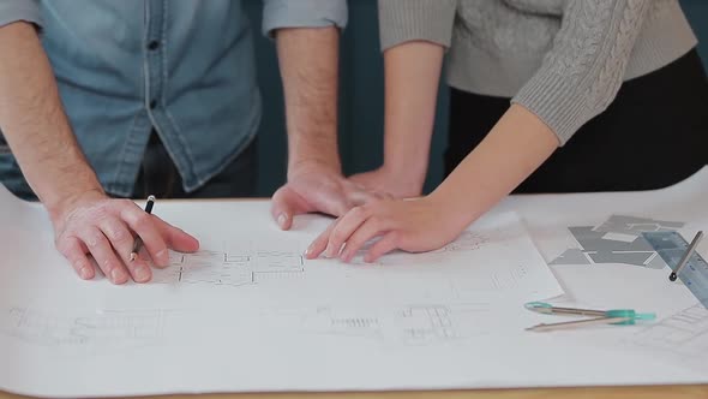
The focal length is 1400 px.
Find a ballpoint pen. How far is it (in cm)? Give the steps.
Location: (138, 238)
Opposite edges: (132, 261), (153, 196)
Size in pixels = sqrt((153 - 132)^2 + (261 - 196)^2) = 68 px
Real size ≈ 7.5 cm
Distance from the camera = focal length * real size / size in pixels = 1400 * 7.5 / 68 = 154.4 cm
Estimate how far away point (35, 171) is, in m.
1.702
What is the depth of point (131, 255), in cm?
152.2
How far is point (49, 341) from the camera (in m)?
1.376
